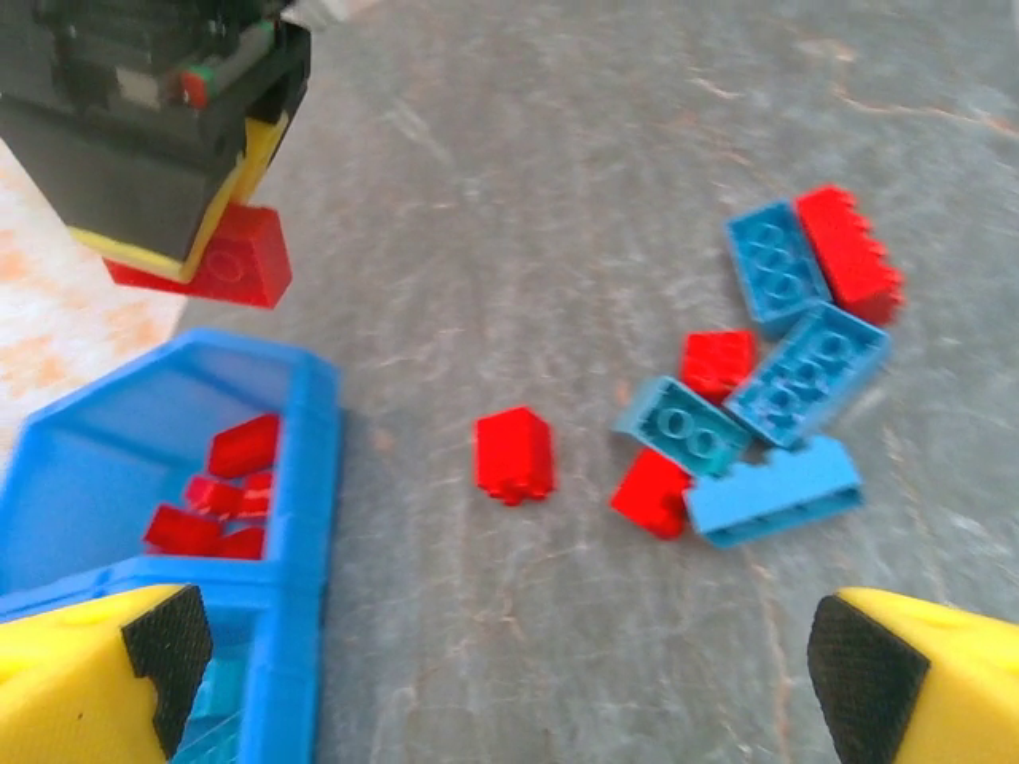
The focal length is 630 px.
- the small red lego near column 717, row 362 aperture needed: 3 centimeters.
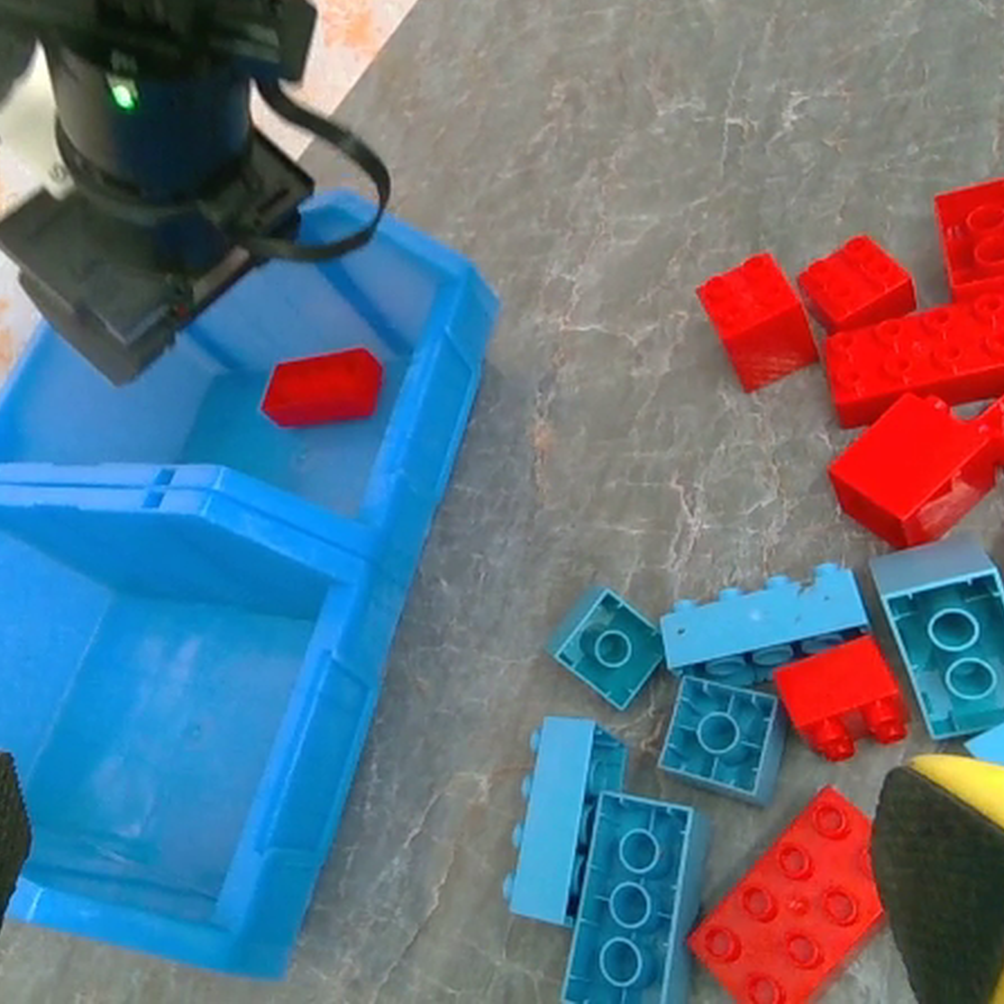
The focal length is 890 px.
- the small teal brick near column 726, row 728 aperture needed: 4 centimeters.
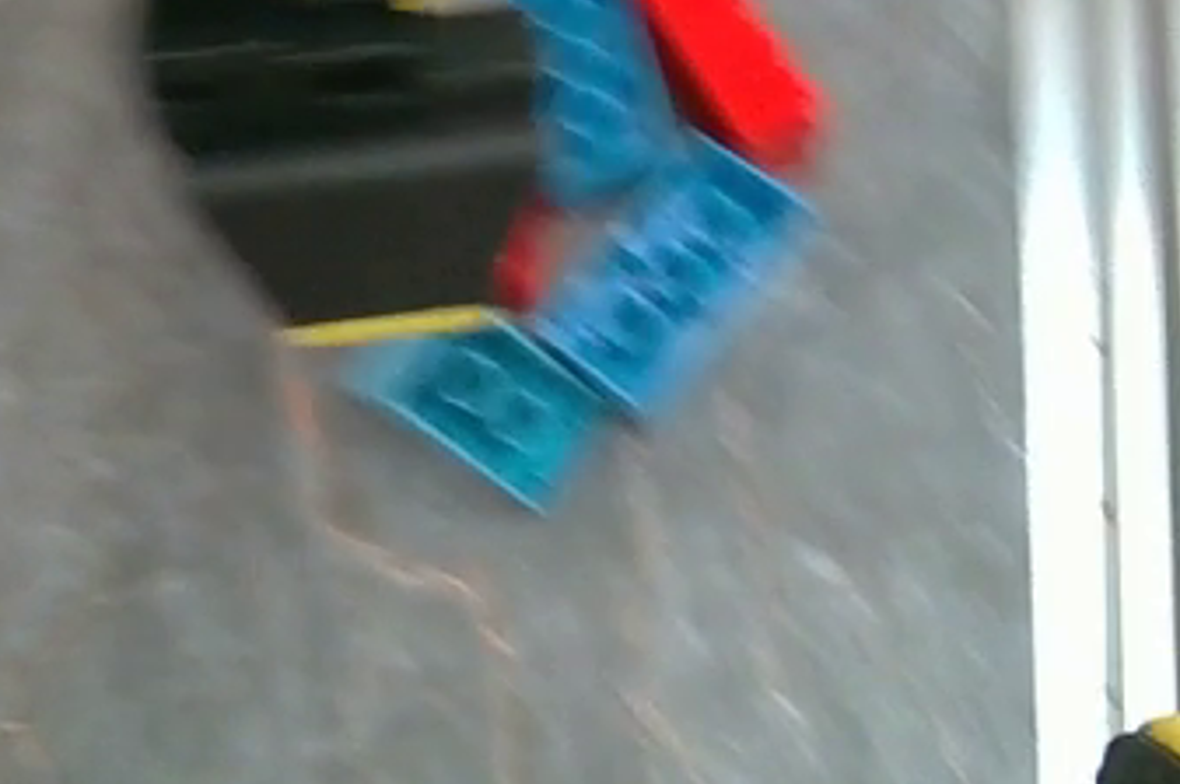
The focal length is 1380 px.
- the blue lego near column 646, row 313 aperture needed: 4 centimeters.
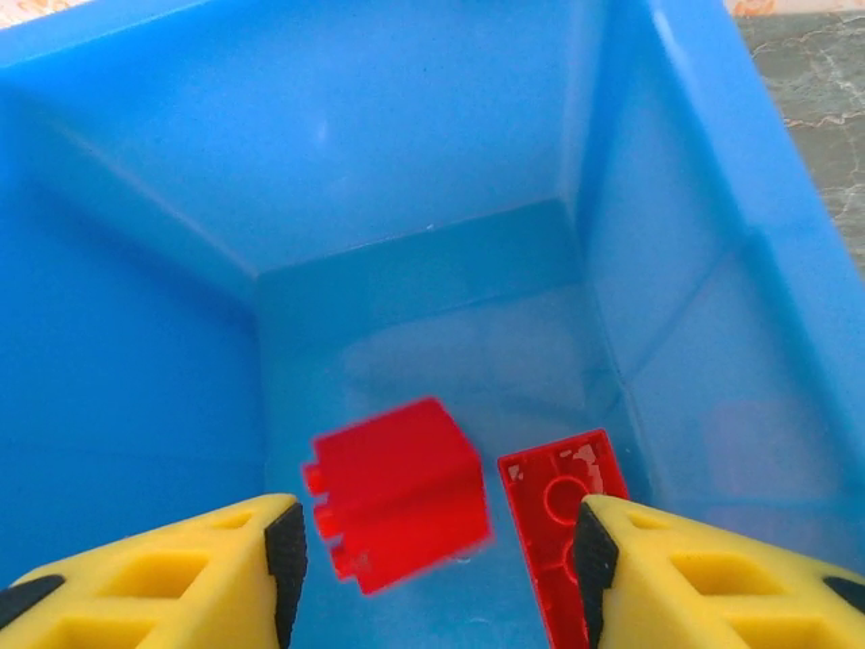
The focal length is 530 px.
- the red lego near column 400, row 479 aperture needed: 4 centimeters.
